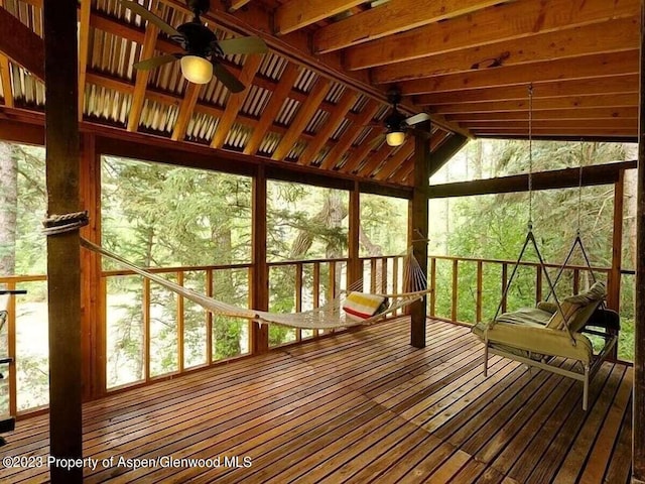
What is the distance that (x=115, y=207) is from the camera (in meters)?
5.04

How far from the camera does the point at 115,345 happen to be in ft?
17.9

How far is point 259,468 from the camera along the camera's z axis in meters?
1.92

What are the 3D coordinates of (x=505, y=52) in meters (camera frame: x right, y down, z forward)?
(1.39, -1.44, 2.41)

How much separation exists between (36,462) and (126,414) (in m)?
0.56

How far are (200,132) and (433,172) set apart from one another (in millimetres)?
3447

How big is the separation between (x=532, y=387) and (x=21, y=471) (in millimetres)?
3957

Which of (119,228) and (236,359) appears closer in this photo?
(236,359)

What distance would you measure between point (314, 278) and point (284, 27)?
2.88 m

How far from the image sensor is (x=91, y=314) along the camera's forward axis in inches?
105

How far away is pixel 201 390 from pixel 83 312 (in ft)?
3.95

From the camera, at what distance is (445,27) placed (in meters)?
2.31

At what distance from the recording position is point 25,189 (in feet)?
14.6

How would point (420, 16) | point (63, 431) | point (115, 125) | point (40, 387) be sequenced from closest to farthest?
point (63, 431), point (420, 16), point (115, 125), point (40, 387)

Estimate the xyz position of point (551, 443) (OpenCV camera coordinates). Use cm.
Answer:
(158, 139, 219)

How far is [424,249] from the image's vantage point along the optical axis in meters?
3.91

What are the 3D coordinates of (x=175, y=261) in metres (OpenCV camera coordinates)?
(-2.59, 0.35, 5.58)

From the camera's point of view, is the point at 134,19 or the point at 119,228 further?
the point at 119,228

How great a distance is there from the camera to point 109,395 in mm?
2768

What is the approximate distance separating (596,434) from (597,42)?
107 inches

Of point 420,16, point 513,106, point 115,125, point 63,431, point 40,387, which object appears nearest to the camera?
point 63,431

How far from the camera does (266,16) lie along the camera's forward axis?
230 centimetres

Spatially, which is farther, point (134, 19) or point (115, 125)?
point (115, 125)
